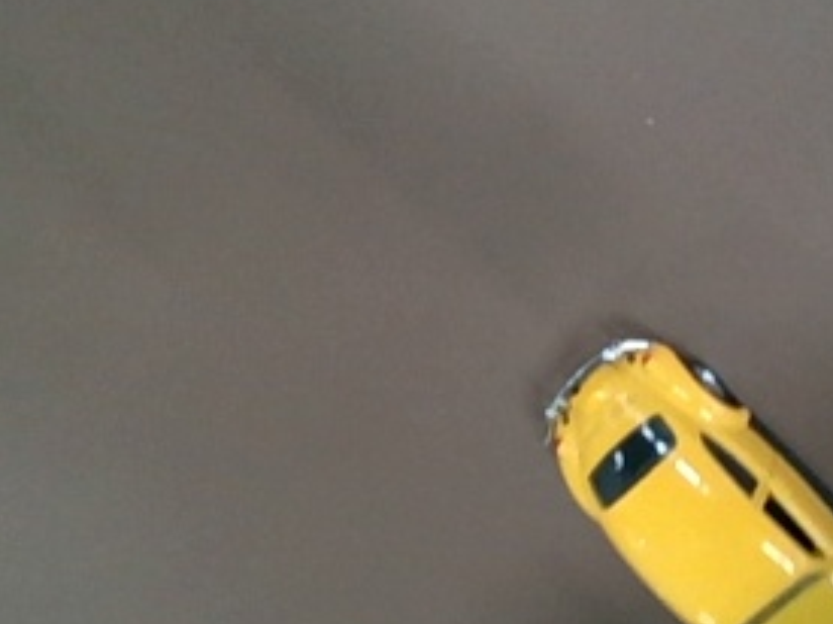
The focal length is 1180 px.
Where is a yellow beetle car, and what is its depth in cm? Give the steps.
Location: (731, 531)
Edge pixels: (658, 595), (792, 459)
Size in pixels = √((792 − 658)² + (595 − 459)²) = 191 px
Real size ≈ 4.8 cm
Distance from the camera = focal length × real size ÷ size in pixels = 1180 × 4.8 ÷ 191 = 29.7 cm
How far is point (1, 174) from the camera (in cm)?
33.3
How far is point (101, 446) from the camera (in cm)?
34.6
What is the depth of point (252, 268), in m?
0.324
